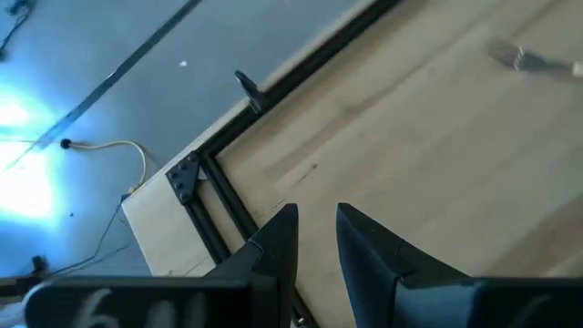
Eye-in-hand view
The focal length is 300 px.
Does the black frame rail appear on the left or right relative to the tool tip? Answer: Left.
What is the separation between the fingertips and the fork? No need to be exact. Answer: Roughly 15 inches.
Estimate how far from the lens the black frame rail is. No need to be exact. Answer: Roughly 18 inches.
